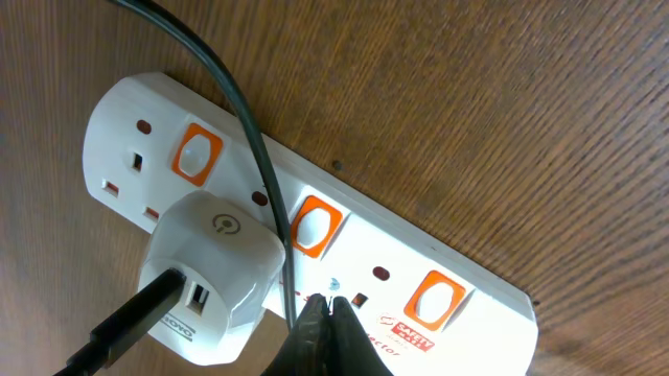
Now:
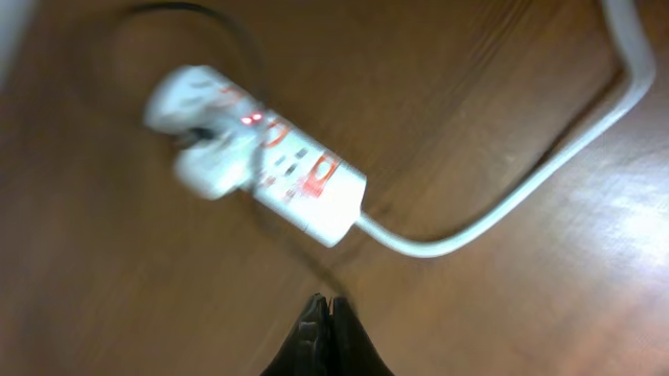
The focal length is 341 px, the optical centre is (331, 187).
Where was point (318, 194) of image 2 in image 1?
[428, 347]
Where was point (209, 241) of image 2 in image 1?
hidden
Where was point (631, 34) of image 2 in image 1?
out of view
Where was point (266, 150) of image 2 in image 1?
[304, 266]
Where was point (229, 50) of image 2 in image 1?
[196, 22]
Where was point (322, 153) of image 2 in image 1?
[434, 270]
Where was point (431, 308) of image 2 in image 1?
out of view
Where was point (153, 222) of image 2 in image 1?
hidden
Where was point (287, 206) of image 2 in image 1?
hidden
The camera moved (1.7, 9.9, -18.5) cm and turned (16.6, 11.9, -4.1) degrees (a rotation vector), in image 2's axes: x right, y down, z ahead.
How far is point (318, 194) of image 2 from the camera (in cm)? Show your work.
Match in image 1: (428, 347)
Lens distortion: small
Corrected for the turn = (428, 347) rotated by (-16.6, -11.9, 4.1) degrees = (349, 487)
Parallax in y = 487 − 194 = 293 px
Pixels from centre = 487 − 187 = 300 px
Depth = (focal length × move down − pixels from centre × move ahead) / parallax = (341 × 9.9 − 300 × (-18.5)) / 293 = (3375.9 − (-5550)) / 293 = 8925.9 / 293 = 30.5 cm
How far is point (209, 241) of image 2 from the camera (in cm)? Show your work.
Match in image 1: hidden, so can't triangulate
Estimated depth ≈ 35.0 cm
